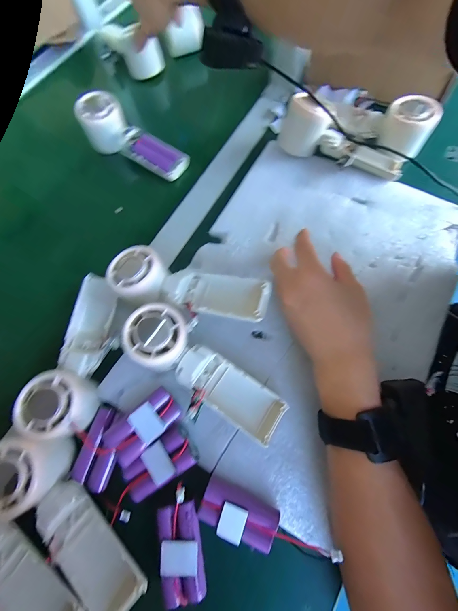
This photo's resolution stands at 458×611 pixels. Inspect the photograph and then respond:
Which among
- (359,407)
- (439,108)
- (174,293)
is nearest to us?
(359,407)

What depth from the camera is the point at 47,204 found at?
2.762ft

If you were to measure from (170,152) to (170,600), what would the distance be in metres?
0.483

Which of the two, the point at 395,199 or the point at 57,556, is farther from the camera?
the point at 395,199

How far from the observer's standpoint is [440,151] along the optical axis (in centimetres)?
36.3

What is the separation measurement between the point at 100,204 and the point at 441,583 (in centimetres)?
109.8

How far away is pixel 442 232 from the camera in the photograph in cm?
31.0

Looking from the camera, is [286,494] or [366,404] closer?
[366,404]

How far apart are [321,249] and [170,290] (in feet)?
0.598

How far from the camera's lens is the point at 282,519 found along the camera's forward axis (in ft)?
0.739

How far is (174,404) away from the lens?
0.824 feet

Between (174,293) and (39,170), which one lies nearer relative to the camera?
(174,293)

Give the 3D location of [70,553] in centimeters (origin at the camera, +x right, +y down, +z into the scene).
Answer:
(-13.1, 20.5, 21.3)

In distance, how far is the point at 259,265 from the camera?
30.7 cm

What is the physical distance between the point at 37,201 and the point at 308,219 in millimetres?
903

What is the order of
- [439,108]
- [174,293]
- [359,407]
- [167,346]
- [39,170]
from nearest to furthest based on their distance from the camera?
[359,407] → [167,346] → [174,293] → [439,108] → [39,170]

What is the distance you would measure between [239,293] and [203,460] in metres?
0.162

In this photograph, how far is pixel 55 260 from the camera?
90.3 cm

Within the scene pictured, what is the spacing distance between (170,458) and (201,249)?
22.7 cm

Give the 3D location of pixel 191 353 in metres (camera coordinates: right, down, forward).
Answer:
(-0.036, 0.046, 0.247)

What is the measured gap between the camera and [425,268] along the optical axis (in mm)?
290

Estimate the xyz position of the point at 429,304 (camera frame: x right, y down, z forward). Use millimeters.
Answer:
(216, -1, 278)

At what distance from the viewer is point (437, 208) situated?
321 millimetres
